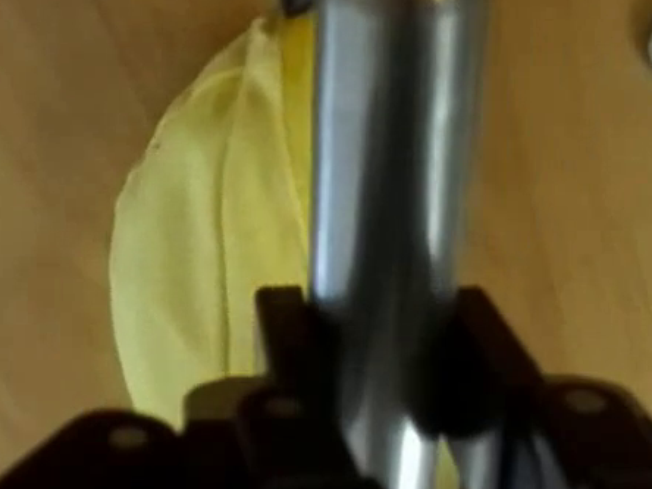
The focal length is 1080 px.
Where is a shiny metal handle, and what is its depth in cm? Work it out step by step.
Location: (403, 11)
Endpoints: (310, 243), (454, 256)
Size in pixels = sqrt((454 - 310)^2 + (256 - 243)^2) = 145 px
Actual size ≈ 2.0 cm
Depth = focal length * actual size / size in pixels = 1080 * 2.0 / 145 = 14.9 cm
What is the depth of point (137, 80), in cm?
27.7
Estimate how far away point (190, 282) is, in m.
0.252
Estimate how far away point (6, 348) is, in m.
0.323
